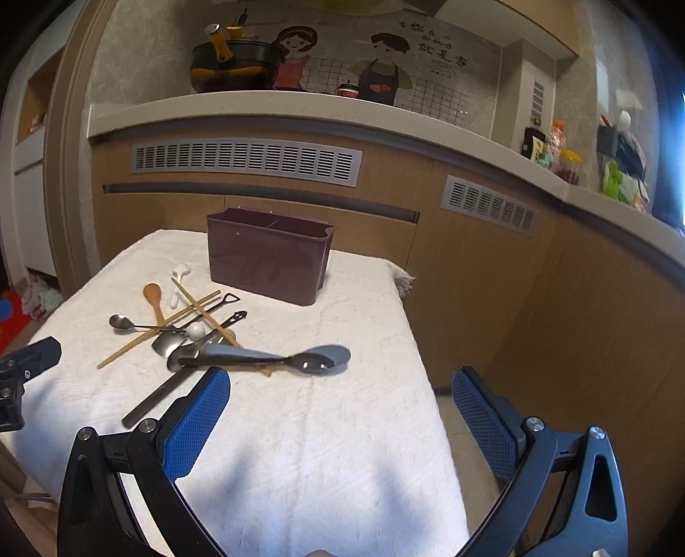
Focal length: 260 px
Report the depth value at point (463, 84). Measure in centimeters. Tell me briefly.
Close to 79.5 cm.
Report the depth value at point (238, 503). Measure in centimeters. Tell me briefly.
Close to 13.6 cm.
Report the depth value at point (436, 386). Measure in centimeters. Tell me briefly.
Close to 83.0 cm.
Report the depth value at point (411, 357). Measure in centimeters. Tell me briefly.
Close to 32.0 cm.
